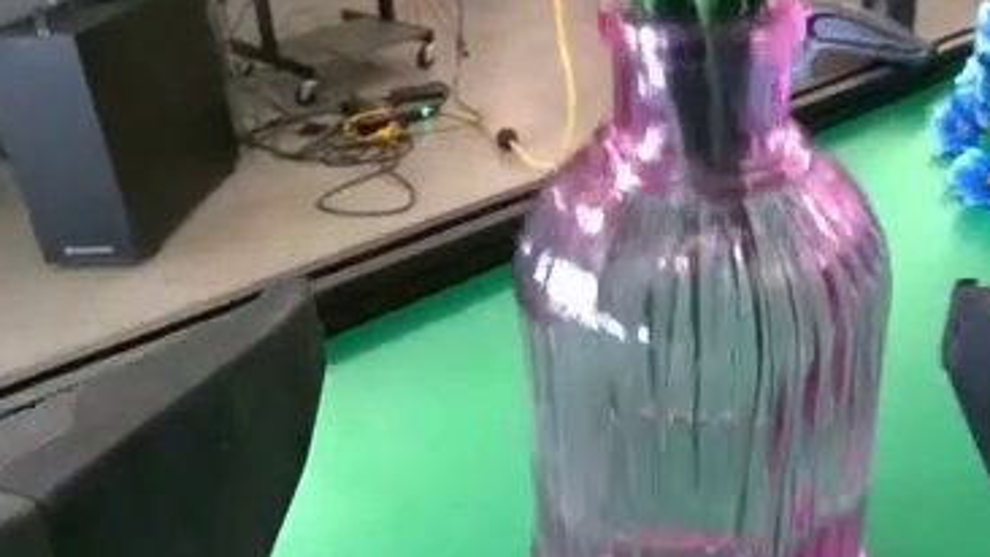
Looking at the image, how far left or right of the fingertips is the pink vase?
right 0.4 in
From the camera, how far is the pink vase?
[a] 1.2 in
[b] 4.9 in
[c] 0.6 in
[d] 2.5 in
b
